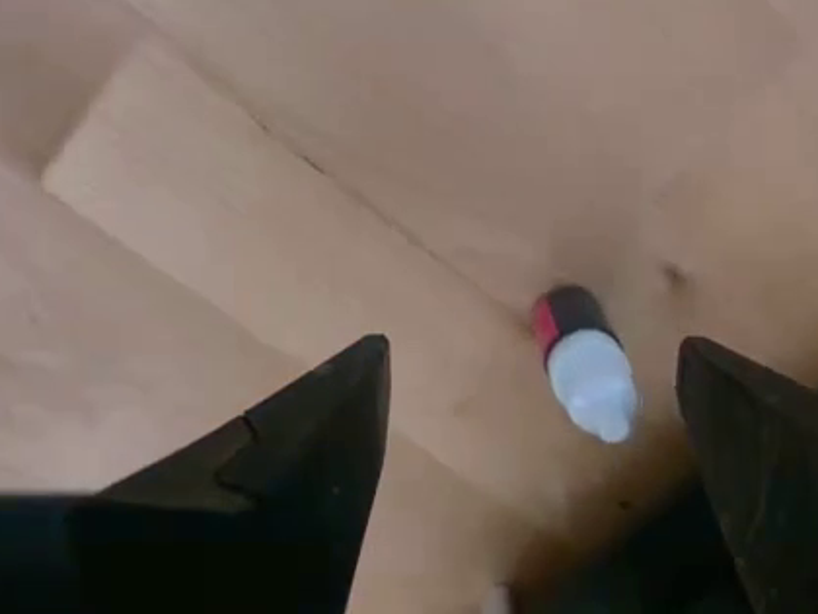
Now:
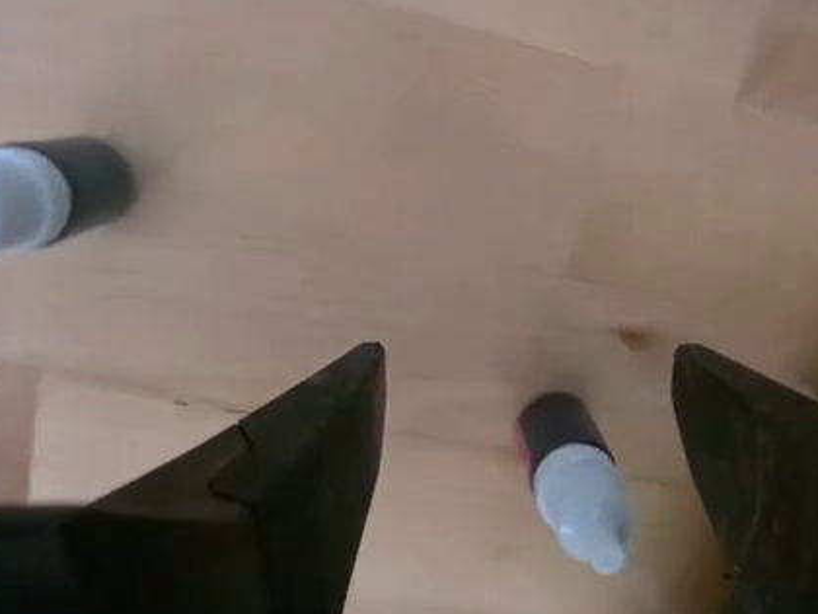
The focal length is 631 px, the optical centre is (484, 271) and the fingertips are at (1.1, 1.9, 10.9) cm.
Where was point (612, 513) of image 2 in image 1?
[622, 399]
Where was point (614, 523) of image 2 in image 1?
[621, 404]
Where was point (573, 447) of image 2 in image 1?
[598, 333]
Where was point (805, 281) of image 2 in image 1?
out of view
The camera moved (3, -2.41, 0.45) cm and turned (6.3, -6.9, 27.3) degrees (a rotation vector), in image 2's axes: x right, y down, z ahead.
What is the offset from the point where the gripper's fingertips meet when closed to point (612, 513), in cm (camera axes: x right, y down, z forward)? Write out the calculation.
Same point in image 1: (622, 399)
Lens distortion: small
Without the rotation = (622, 399) rotated by (-6.3, 6.9, -27.3) degrees = (769, 375)
Parallax in x = 769 - 612 = 157 px
Pixels from centre = 769 - 484 = 285 px
Depth = (focal length * move right - pixels from centre * move ahead) / parallax = (631 * 3 - 285 * 0.45) / 157 = (1893 - 128.25) / 157 = 1764.75 / 157 = 11.2 cm
Right of the camera = (x - centre x) * depth / focal length = (612 - 484) * 11.2 / 631 = 2.3 cm
Down from the camera = (y - centre y) * depth / focal length = (513 - 271) * 11.2 / 631 = 4.3 cm
From the fingertips = (right, down, depth) - fingertips = (2.3, 4.3, 11.2) - (1.1, 1.9, 10.9) = (1.2, 2.4, 0.3) cm
Between the fingers? no
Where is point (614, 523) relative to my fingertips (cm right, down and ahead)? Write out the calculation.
Same point in image 1: (621, 404)
Lens distortion: small
Without the rotation = (621, 404) rotated by (-6.3, 6.9, -27.3) degrees = (771, 380)
Parallax in x = 771 - 614 = 157 px
Pixels from centre = 771 - 484 = 287 px
Depth = (focal length * move right - pixels from centre * move ahead) / parallax = (631 * 3 - 287 * 0.45) / 157 = (1893 - 129.15) / 157 = 1763.85 / 157 = 11.2 cm
Right of the camera = (x - centre x) * depth / focal length = (614 - 484) * 11.2 / 631 = 2.3 cm
Down from the camera = (y - centre y) * depth / focal length = (523 - 271) * 11.2 / 631 = 4.5 cm
From the fingertips = (right, down, depth) - fingertips = (2.3, 4.5, 11.2) - (1.1, 1.9, 10.9) = (1.2, 2.6, 0.3) cm
Between the fingers? no
